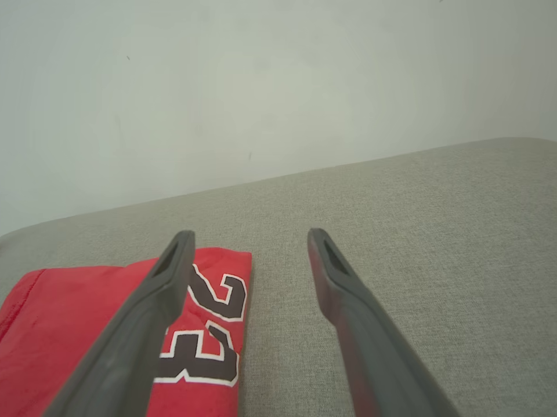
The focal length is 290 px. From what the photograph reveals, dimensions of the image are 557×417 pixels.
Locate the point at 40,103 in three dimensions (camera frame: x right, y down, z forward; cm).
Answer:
(-53.8, -23.9, 61.7)

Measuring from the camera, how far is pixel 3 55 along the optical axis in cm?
57.6

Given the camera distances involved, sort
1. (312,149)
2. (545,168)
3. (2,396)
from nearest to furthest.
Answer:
(2,396)
(545,168)
(312,149)

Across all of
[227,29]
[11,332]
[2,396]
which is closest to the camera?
[2,396]

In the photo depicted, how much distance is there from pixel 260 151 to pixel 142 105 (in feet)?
0.88

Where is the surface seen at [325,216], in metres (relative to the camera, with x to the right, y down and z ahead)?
(0.051, 0.009, 0.316)

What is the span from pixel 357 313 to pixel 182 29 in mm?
626

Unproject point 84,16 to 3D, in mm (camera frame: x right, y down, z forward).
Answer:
(-374, -372, 538)

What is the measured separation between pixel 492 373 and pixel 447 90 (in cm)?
54.8

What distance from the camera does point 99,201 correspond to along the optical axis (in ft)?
2.36

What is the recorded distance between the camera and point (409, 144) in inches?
23.82

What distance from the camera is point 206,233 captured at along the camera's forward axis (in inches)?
13.26

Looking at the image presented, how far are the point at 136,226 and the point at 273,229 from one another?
0.725 feet

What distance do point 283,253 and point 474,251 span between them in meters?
0.16

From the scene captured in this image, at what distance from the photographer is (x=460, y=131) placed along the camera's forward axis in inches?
23.16

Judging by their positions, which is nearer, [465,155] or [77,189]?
[465,155]

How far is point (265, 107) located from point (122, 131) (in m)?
0.33

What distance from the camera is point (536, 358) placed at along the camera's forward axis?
0.513ft

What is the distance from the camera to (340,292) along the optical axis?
0.08 m

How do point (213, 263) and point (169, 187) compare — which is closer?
point (213, 263)

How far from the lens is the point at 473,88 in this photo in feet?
1.82

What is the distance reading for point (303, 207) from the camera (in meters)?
0.35
